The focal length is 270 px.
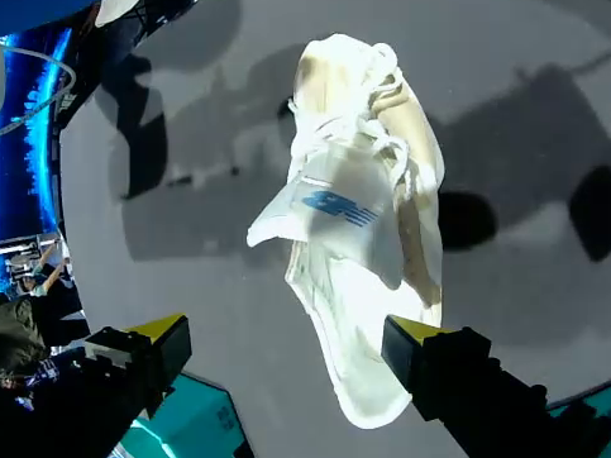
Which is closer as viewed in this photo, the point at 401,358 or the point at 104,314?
the point at 401,358

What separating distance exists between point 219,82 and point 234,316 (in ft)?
0.94

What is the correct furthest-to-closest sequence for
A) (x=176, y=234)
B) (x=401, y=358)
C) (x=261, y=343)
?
(x=176, y=234)
(x=261, y=343)
(x=401, y=358)

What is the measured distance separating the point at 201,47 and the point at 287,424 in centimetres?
53.8

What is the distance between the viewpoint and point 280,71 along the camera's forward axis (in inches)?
9.53

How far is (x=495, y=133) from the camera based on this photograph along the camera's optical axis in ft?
0.57

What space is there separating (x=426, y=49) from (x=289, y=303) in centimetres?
28.8

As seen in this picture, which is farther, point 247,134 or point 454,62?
point 247,134

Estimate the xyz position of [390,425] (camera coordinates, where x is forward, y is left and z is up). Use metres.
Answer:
(0.250, -0.105, -0.240)

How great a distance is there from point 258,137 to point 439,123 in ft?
0.58

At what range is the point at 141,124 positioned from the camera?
343 millimetres

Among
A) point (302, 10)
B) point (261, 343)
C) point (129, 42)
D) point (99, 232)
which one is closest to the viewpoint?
point (302, 10)

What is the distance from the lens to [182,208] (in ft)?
1.06

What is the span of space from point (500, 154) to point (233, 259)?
0.29m

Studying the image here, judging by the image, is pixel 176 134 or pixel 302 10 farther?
pixel 176 134

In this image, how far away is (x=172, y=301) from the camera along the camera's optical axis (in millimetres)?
363

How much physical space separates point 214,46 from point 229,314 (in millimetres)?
344

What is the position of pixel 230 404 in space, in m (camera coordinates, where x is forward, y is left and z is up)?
(0.346, 0.116, -0.278)

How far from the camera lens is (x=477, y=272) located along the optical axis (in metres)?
0.20

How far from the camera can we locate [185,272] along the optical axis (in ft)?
1.11

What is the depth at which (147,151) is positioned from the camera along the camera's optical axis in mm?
342

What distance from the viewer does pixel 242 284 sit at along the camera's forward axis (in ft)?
0.98

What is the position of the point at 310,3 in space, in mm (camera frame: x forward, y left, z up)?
(214, -7, 245)
